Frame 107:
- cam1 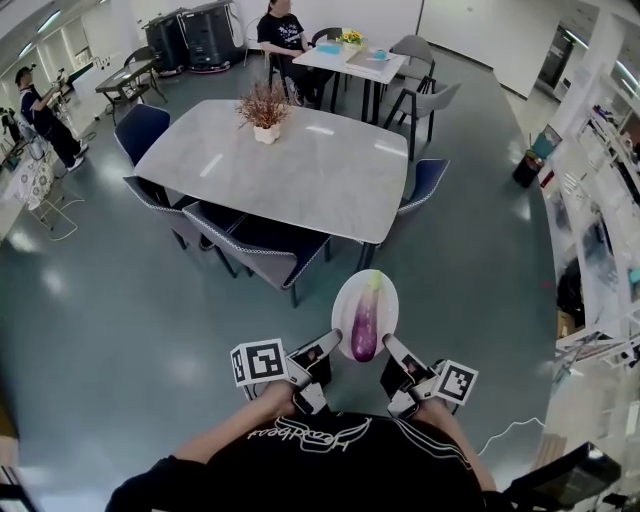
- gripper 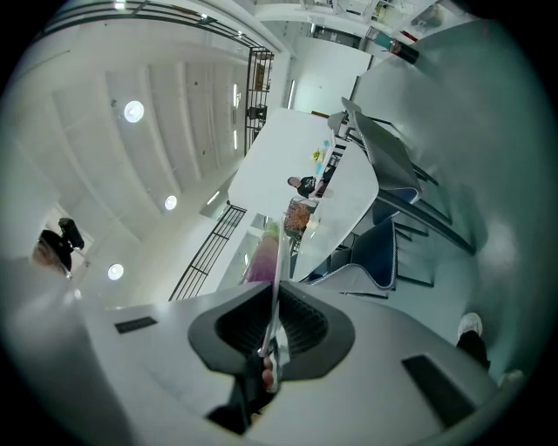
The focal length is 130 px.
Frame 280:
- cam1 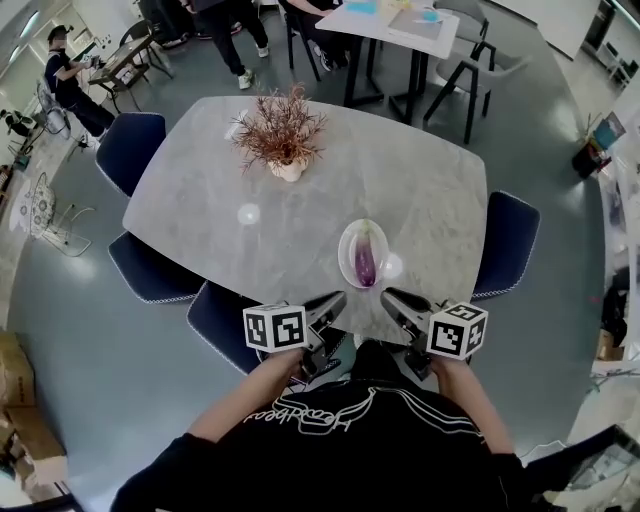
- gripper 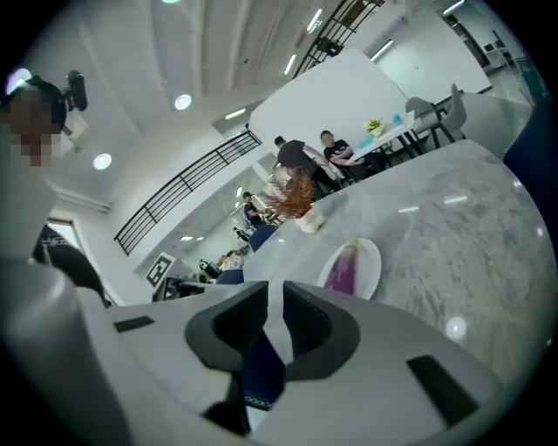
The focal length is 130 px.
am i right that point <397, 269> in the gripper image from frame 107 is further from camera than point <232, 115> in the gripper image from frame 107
No
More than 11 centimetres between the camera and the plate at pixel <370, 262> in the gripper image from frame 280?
Yes
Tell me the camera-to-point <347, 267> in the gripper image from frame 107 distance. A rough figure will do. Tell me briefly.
It's 44 centimetres away.
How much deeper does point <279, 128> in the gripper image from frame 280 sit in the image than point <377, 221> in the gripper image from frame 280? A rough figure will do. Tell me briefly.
334 centimetres farther.
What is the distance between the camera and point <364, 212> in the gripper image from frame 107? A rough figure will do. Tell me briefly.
About 39 centimetres.
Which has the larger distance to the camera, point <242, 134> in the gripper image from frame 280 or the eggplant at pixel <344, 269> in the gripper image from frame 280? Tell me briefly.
Point <242, 134> in the gripper image from frame 280 is further.
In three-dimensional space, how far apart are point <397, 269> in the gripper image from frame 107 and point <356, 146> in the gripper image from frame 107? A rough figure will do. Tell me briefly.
About 66 centimetres.
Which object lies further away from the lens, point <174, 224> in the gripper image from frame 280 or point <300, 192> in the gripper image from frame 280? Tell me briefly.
It's point <174, 224> in the gripper image from frame 280.
